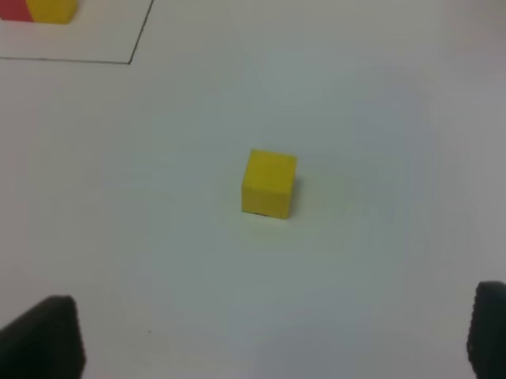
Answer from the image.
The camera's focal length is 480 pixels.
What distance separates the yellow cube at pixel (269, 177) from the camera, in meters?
About 0.393 m

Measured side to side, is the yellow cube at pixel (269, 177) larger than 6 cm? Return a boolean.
False

